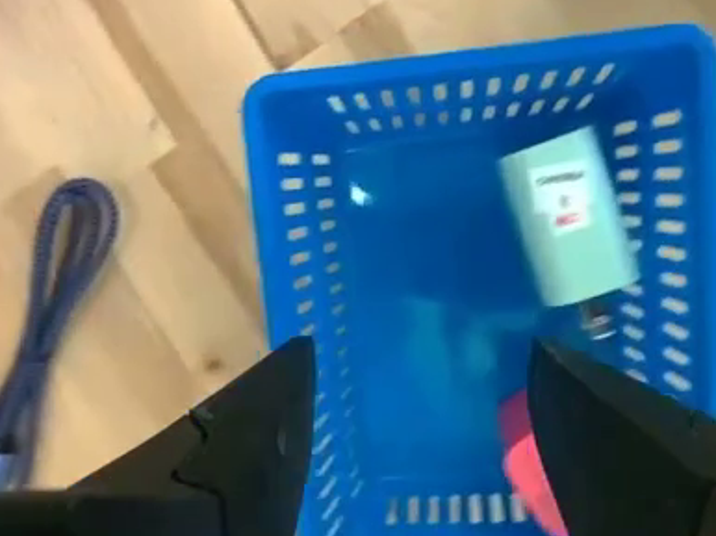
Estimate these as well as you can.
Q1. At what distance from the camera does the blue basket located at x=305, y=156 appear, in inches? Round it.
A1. 7 in

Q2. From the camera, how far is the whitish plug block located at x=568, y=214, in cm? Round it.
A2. 16 cm

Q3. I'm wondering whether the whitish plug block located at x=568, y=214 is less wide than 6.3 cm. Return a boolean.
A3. True

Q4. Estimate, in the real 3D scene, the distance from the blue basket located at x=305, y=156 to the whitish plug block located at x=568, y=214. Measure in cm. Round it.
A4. 8 cm

